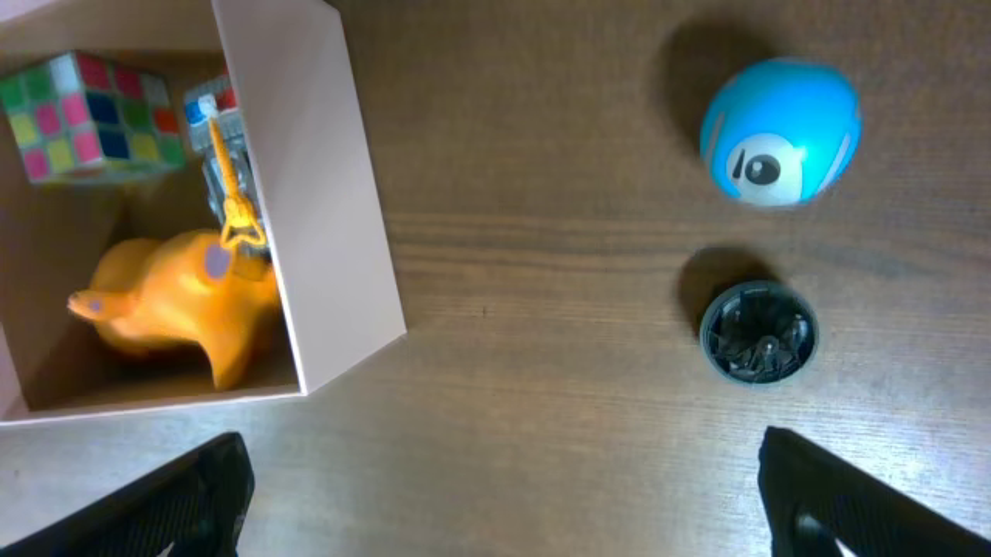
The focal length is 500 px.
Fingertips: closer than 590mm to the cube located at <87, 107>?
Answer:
Yes.
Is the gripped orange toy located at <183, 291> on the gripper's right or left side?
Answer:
Pretty sure it's left.
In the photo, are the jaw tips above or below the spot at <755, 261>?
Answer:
In the photo, the jaw tips are below the spot at <755, 261>.
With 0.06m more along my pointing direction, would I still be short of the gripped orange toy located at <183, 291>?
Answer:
Yes.
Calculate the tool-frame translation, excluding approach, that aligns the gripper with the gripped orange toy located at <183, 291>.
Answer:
It's 144mm to the left and 32mm down.
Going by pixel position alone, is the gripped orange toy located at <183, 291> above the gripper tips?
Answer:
Yes.
